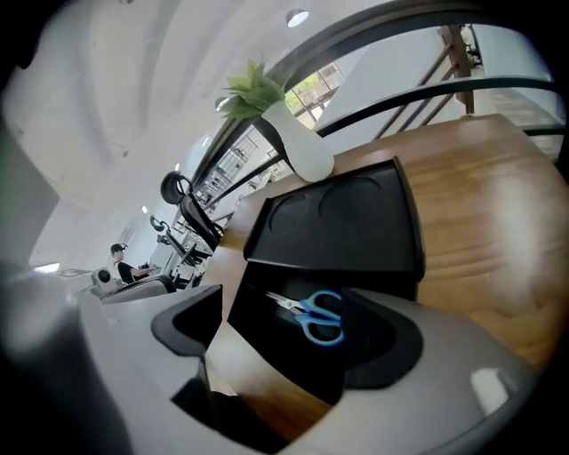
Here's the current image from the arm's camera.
Input: The lid at (x=339, y=221) or point (x=236, y=339): which one is nearer the camera?
Output: the lid at (x=339, y=221)
Input: Out of point (x=264, y=121) and point (x=275, y=254), which is closer in?
Output: point (x=275, y=254)
Input: I need to know: is point (x=388, y=219) nearer the camera than point (x=316, y=265) is?
Output: yep
Input: point (x=389, y=262) vs point (x=256, y=142), which is further away
Output: point (x=256, y=142)
Input: Distance, point (x=264, y=121) to the lid at (x=339, y=221), in centimeters? Roughly is fine.
Output: about 44 cm
